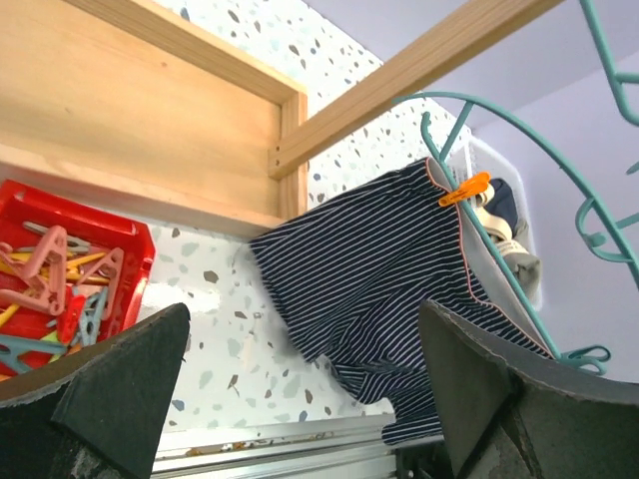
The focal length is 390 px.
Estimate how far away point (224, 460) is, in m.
0.420
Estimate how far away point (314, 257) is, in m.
0.454
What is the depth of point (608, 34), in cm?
77.7
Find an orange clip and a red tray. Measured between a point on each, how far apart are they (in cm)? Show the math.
Orange clip: pixel (477, 184), depth ≈ 37.2 cm
Red tray: pixel (23, 204), depth ≈ 31.9 cm
Offset in the image plane ≈ 39.7 cm
Depth offset = 37.2 − 31.9 = 5.3 cm
Straight-line distance = √(offset in the image plane² + depth offset²) = √(39.7² + 5.3²) = 40.1 cm
